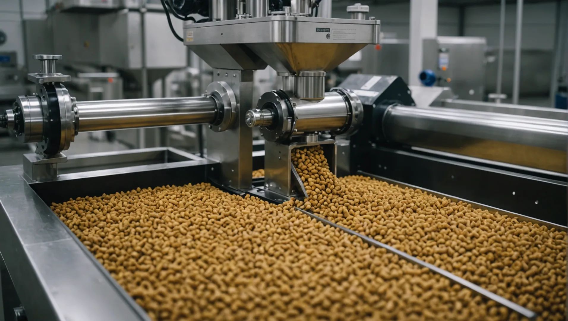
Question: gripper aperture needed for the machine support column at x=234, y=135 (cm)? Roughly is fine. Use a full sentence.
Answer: The width of the machine support column at x=234, y=135 is 11 cm.

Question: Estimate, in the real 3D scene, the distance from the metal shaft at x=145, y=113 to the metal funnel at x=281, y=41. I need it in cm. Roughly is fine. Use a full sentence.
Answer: A straight line from the metal shaft at x=145, y=113 to the metal funnel at x=281, y=41 would be 41 cm long.

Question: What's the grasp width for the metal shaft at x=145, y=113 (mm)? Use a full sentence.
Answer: The true width of the metal shaft at x=145, y=113 is 64 mm.

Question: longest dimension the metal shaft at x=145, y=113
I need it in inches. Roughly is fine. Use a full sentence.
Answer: A ruler laid along the metal shaft at x=145, y=113 would read about 13 in.

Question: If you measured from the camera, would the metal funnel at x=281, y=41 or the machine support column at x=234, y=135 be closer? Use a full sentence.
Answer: Of the metal funnel at x=281, y=41 and the machine support column at x=234, y=135, the shallower in depth is the metal funnel.

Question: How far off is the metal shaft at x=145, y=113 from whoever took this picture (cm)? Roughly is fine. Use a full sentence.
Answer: The metal shaft at x=145, y=113 sits 184 cm from the camera.

